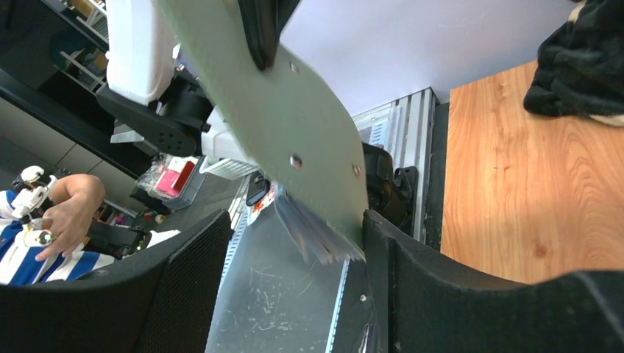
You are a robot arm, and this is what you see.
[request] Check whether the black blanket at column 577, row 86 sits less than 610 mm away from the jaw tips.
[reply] yes
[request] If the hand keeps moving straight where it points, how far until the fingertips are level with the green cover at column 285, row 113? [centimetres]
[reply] Along the tool axis, the green cover at column 285, row 113 sits beyond the tool tip by 2.3 cm.
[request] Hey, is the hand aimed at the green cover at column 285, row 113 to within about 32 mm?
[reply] no
